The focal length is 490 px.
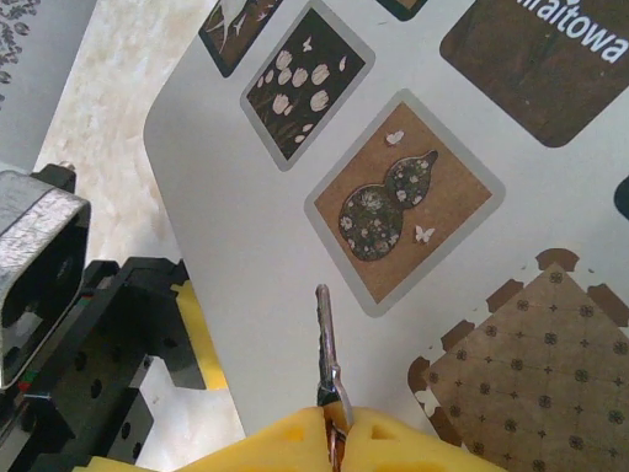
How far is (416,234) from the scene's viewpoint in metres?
0.10

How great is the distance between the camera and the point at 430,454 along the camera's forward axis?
0.07 meters

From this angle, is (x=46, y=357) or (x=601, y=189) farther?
(x=46, y=357)

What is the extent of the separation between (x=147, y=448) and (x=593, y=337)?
28.0 cm

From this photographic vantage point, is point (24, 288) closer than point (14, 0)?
Yes

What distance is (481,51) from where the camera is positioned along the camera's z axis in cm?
9.8

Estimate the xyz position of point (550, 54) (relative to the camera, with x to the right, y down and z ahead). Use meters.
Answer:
(0.043, -0.033, 0.088)

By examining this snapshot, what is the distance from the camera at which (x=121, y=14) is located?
0.48 m

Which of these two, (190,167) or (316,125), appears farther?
(190,167)

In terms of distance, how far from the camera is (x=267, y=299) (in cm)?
12.4

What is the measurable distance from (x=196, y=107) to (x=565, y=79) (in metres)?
0.12

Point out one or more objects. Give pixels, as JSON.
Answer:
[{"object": "silver key", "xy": [325, 334]}]

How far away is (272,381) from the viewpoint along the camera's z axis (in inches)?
4.56

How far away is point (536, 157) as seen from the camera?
0.09m

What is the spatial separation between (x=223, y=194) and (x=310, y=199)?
0.124 feet

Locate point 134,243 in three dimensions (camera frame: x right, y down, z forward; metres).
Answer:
(-0.131, 0.006, 0.356)

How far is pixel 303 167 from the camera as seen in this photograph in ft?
0.41

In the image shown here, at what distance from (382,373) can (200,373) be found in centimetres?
13.3
